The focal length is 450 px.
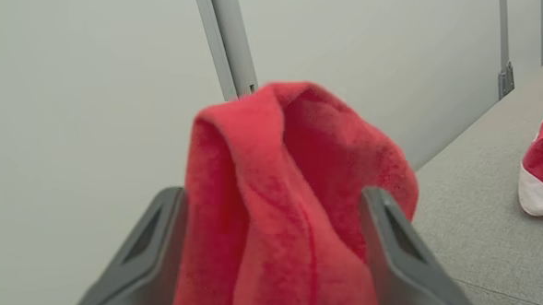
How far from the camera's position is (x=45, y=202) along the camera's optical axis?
1.734 ft

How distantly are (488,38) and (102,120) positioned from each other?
122.4 cm

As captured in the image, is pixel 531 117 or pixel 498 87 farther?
pixel 498 87

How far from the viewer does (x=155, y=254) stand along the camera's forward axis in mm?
86

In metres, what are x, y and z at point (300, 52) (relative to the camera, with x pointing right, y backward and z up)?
(0.050, -0.805, 0.178)

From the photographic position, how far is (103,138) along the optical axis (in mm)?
572

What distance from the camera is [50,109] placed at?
1.720 ft

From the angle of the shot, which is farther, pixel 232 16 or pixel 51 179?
pixel 232 16

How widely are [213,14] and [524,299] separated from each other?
538mm

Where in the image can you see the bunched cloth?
[269, 294]

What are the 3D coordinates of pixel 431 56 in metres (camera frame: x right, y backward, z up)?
(0.407, -1.140, 0.244)

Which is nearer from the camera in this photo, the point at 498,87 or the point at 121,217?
the point at 121,217

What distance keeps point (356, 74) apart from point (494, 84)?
75.5cm

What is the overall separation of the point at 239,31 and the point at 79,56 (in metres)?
0.254

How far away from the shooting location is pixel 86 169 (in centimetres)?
56.0

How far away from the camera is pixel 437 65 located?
116.7 centimetres

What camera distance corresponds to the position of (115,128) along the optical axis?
22.87 inches

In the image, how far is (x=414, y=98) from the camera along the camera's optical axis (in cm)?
110.5
